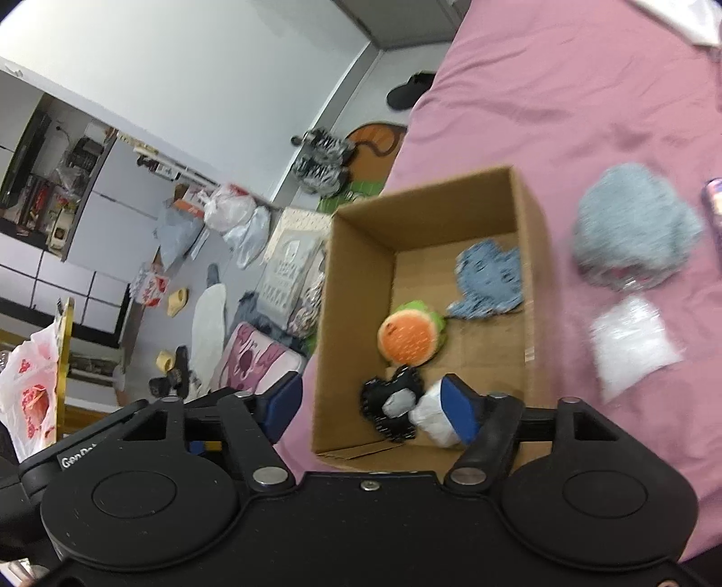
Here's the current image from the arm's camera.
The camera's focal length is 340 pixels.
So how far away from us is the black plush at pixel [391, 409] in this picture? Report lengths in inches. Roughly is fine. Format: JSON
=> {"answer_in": 10}
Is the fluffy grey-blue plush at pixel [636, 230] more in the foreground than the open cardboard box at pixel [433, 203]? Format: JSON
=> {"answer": true}
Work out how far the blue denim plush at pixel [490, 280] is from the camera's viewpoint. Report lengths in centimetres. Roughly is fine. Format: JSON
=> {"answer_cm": 24}
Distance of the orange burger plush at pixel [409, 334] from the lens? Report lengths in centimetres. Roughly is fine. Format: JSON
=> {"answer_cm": 27}
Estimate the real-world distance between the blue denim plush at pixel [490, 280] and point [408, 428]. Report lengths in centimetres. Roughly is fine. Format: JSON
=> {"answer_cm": 14}
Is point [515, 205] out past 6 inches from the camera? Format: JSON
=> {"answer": true}
